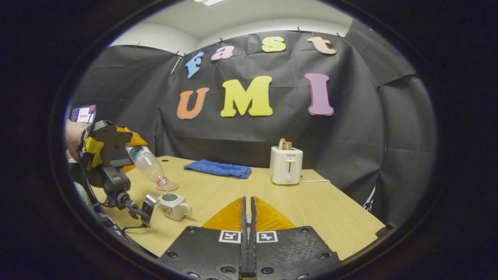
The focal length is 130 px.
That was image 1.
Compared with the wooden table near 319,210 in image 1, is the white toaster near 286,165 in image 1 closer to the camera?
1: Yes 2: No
2
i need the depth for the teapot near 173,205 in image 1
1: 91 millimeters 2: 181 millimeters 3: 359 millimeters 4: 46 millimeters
2
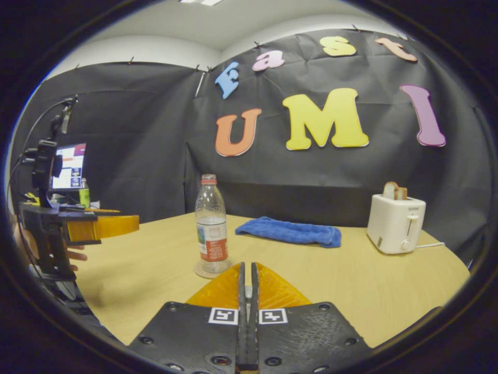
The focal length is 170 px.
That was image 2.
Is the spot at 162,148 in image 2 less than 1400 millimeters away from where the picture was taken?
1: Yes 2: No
1
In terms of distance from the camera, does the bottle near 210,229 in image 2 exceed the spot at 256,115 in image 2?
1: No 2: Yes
1
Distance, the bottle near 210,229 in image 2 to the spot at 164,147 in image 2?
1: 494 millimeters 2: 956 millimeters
2
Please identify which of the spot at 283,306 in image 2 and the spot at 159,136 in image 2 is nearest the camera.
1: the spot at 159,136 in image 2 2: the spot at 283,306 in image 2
2
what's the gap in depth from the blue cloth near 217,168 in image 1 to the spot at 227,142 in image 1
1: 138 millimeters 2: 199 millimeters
1
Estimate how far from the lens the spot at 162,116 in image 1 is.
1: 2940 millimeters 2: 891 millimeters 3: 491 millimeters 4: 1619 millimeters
2
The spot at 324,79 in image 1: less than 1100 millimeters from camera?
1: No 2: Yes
2
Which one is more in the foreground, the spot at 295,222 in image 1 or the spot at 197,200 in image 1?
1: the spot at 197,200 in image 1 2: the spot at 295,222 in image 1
2
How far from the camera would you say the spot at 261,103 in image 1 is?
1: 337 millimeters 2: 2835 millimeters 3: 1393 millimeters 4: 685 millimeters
4
